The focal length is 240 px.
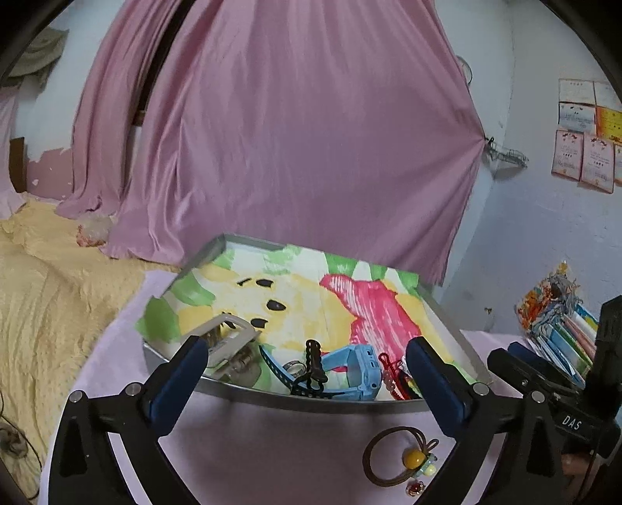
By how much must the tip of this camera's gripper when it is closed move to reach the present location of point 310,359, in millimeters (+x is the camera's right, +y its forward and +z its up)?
(2, 50, -35)

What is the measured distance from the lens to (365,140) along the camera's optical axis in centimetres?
86.8

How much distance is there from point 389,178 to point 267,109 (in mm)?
587

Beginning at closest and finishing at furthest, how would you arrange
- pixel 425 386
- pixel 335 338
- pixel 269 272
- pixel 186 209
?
1. pixel 425 386
2. pixel 335 338
3. pixel 269 272
4. pixel 186 209

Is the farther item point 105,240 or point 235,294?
point 105,240

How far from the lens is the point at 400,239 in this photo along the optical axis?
3.374ft

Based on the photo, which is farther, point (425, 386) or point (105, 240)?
point (105, 240)

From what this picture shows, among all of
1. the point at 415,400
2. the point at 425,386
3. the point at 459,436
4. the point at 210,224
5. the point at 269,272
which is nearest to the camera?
the point at 459,436

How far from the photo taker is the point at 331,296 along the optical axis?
0.332 meters

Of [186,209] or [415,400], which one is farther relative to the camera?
[186,209]

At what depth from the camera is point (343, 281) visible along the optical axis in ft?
1.183

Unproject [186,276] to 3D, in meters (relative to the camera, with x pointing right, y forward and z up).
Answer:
(-0.129, 0.231, -0.006)

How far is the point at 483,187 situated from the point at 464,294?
651 mm

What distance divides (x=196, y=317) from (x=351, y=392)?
0.154m

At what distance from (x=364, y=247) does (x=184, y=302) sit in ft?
3.014

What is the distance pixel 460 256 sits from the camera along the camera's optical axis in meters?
1.247

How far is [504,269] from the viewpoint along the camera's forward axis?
3.114ft

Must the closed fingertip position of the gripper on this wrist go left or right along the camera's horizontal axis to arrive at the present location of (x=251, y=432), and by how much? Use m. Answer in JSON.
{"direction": "left", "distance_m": 0.039}

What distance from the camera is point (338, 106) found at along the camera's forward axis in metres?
0.800

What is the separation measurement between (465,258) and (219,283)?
57.17 inches

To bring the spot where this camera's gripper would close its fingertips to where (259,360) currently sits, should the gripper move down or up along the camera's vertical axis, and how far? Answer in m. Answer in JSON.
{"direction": "down", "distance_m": 0.041}

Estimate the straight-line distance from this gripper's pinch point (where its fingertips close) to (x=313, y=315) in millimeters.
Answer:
153

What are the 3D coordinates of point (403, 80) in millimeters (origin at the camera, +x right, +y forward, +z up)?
(419, 737, 838)

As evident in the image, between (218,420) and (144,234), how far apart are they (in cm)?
74.8

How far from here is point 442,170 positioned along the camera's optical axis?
93.9cm

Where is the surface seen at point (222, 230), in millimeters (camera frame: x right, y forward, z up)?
(-320, 845, 152)

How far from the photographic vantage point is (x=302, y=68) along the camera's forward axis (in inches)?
28.01
